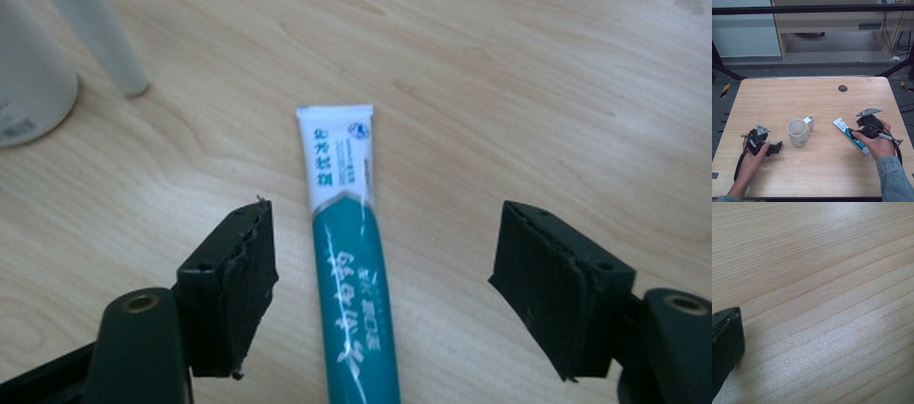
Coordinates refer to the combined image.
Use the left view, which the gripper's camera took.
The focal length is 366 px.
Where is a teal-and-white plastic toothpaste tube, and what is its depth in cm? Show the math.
Pixel: (350, 278)
Endpoints: (316, 258), (381, 251)
Span in pixels = sqrt((381 - 316)^2 + (258 - 251)^2) = 65 px
Real span ≈ 3.1 cm
Distance from the camera = focal length * real span / span in pixels = 366 * 3.1 / 65 = 17.5 cm
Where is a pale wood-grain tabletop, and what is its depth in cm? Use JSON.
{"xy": [520, 102], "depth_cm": 24.7}
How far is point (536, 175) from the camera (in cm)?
22.5
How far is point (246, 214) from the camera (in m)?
0.090
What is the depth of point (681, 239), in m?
0.216
